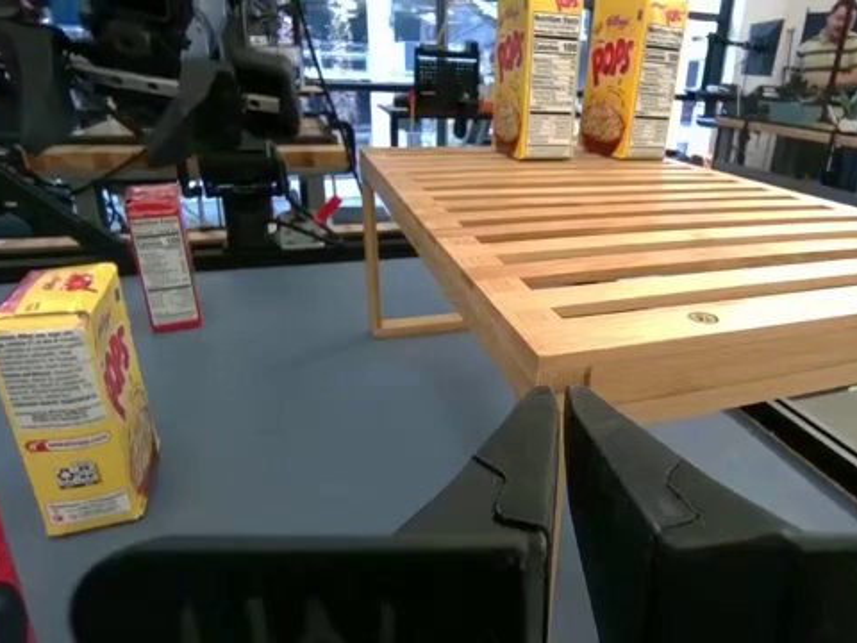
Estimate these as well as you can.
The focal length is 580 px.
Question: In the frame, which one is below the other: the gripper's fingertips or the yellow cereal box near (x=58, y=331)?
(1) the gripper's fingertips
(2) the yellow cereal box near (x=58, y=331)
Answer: 1

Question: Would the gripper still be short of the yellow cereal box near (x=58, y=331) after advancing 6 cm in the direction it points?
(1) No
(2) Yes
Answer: 2

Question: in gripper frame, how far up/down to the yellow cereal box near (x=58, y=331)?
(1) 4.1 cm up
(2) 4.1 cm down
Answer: 2

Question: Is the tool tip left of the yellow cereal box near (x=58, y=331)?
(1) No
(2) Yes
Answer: 1

